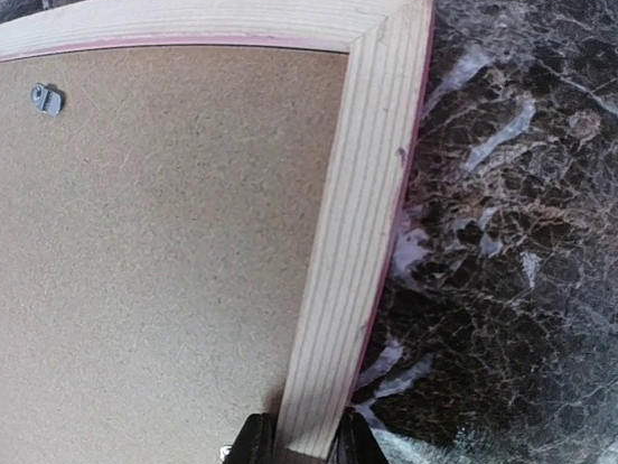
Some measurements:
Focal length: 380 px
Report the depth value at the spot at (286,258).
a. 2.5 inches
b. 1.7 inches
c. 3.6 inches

c

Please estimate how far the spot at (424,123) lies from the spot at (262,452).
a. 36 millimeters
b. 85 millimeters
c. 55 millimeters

b

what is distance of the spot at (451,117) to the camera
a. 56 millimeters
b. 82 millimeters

b

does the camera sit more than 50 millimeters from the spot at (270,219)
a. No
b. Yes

b

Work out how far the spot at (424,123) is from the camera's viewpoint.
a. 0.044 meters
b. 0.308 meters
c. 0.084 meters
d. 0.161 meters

c

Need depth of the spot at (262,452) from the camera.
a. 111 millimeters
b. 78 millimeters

b

